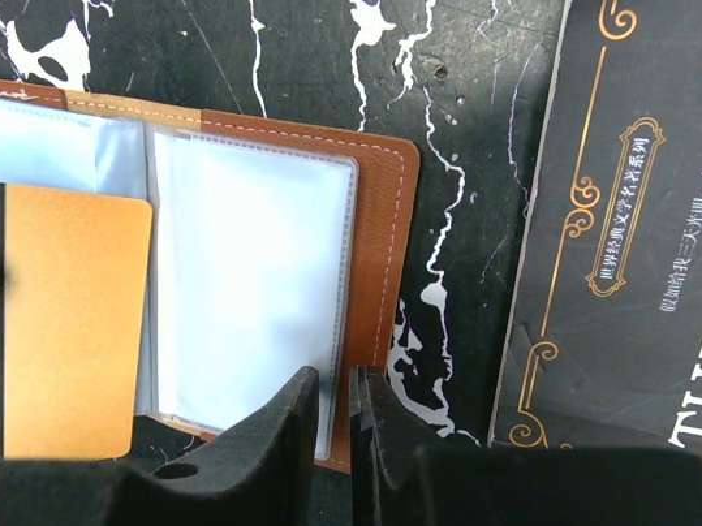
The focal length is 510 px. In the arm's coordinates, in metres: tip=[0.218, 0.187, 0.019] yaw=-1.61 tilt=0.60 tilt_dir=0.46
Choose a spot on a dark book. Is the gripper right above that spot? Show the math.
Dark book: at (642, 339)
Going straight down, the gripper lands at: (335, 372)
Gap right in the picture ≈ 0.078 m
Gap up in the picture ≈ 0.021 m
Picture right, in the arm's axes = (cos(yaw), sin(yaw)) = (cos(-1.61), sin(-1.61)) = (-0.039, -0.999)
Picture up, in the arm's axes = (-sin(yaw), cos(yaw)) = (0.999, -0.039)
Move = gap right * picture right + gap up * picture up = 0.078 * (-0.039, -0.999) + 0.021 * (0.999, -0.039) = (0.018, -0.079) m
New position = tip + move = (0.218, 0.187) + (0.018, -0.079) = (0.236, 0.108) m
Distance to move = sqrt(0.018^2 + (-0.079)^2) = 0.081 m
Lined up (within 0.02 m)? 0.081 >= 0.02, so no
